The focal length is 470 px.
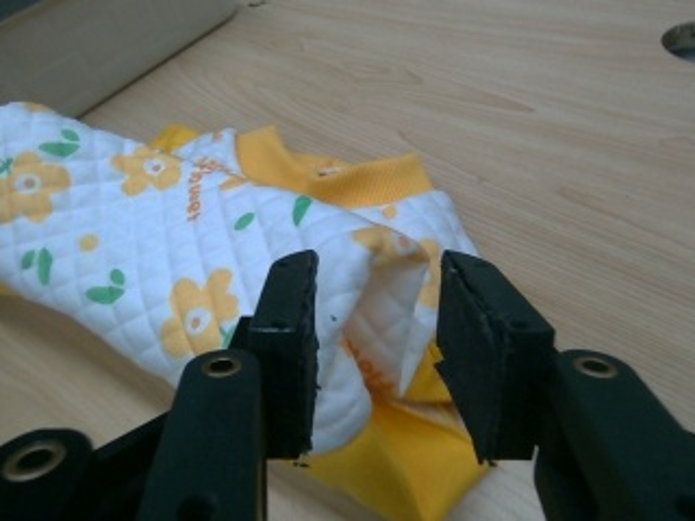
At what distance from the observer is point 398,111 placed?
280 mm

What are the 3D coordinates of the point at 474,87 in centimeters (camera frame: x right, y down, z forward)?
(7.6, -10.4, 28.4)

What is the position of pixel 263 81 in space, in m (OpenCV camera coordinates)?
(-0.057, -0.123, 0.322)

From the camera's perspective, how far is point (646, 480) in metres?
0.05

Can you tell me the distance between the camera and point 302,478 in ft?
0.53

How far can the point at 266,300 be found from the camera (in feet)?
0.26

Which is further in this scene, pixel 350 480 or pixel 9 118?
pixel 9 118

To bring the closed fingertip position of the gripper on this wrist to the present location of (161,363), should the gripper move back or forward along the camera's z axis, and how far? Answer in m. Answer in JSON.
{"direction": "forward", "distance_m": 0.032}

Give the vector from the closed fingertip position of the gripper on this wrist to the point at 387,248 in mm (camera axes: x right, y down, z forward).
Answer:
(3, -9, 6)

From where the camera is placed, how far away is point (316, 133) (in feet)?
0.91

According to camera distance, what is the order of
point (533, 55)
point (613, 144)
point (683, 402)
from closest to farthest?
point (683, 402)
point (613, 144)
point (533, 55)

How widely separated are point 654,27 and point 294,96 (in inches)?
9.06

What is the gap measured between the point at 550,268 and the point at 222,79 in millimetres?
255

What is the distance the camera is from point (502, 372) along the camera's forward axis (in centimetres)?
7.3

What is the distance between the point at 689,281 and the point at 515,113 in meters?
0.12

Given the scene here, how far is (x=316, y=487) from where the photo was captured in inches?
6.24

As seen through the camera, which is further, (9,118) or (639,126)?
(639,126)

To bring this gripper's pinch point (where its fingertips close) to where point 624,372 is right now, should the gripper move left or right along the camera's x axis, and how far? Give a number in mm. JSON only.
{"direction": "right", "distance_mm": 32}

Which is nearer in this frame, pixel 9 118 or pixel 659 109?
pixel 9 118

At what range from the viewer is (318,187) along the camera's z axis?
215 mm

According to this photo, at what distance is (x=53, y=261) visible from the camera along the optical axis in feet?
0.54

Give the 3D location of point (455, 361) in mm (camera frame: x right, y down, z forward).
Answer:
(21, 20, 93)

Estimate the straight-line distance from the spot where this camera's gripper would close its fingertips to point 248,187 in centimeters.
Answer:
7.4

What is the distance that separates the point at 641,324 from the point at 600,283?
0.02 m

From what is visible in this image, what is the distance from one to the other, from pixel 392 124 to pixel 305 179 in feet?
0.26

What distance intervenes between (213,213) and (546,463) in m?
0.13

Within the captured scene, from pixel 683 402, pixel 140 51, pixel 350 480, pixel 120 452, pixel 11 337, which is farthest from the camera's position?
pixel 140 51
